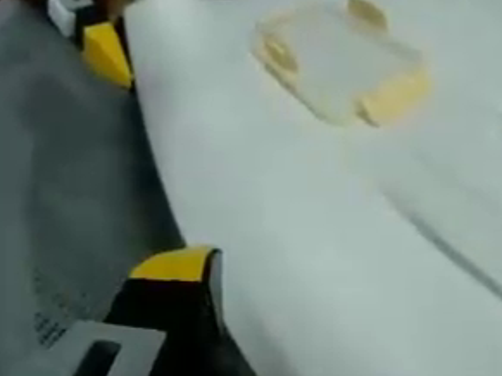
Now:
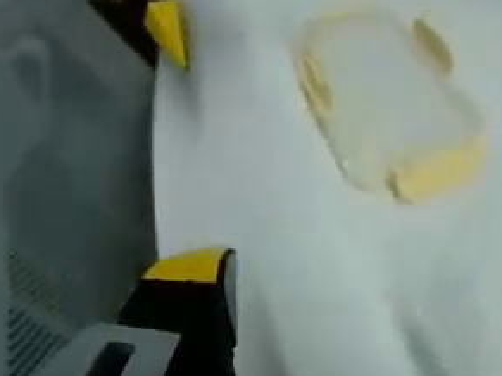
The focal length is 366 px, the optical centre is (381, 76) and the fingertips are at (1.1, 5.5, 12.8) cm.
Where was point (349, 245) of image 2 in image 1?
[338, 165]
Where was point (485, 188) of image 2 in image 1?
[440, 102]
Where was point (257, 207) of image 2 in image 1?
[253, 159]
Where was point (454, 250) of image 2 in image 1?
[428, 149]
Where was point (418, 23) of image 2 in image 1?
[351, 0]
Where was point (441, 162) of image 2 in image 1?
[398, 91]
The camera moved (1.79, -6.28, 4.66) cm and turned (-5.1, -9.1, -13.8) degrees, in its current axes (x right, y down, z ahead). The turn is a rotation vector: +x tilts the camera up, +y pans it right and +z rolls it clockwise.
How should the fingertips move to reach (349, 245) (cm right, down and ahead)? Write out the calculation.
Match in image 1: (338, 165)
Lens distortion: too large to triangulate
Depth by eye: about 19.4 cm
Right of the camera: about -1.8 cm
Down from the camera: about 9.7 cm
Offset = (right, down, depth) - fingertips = (-1.8, 9.7, 19.4) - (1.1, 5.5, 12.8) = (-2.9, 4.2, 6.6) cm
Between the fingers? no
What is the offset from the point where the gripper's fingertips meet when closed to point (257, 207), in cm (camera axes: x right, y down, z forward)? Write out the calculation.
Match in image 1: (253, 159)
Lens distortion: too large to triangulate
Depth by eye: about 20.6 cm
Right of the camera: about -7.6 cm
Down from the camera: about 8.1 cm
Offset = (right, down, depth) - fingertips = (-7.6, 8.1, 20.6) - (1.1, 5.5, 12.8) = (-8.7, 2.6, 7.8) cm
Between the fingers? no
